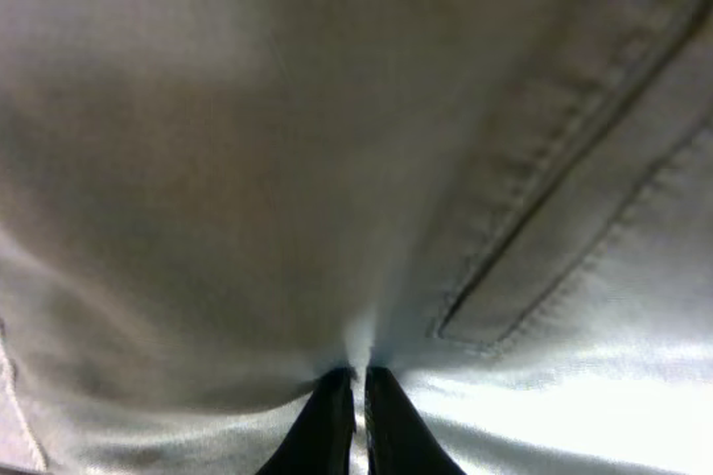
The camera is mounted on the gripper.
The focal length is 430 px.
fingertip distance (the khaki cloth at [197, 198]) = 2.1 inches
